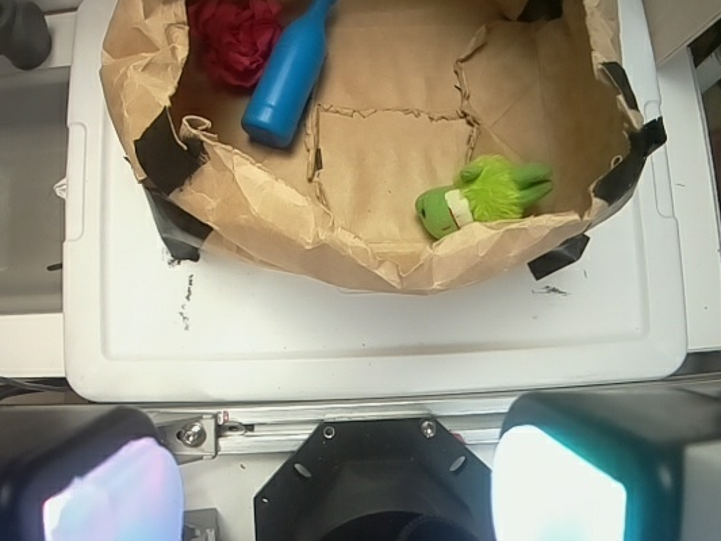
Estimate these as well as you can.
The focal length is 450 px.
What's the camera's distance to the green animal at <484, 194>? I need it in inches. Estimated at 10.5 in.
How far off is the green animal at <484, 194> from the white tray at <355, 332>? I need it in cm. 11.6 cm or so.
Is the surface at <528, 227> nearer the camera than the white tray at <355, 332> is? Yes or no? yes
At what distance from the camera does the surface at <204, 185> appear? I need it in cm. 17.7 cm from the camera.
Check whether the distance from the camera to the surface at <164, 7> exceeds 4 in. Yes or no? yes
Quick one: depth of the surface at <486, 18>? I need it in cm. I'd say 31.7 cm.
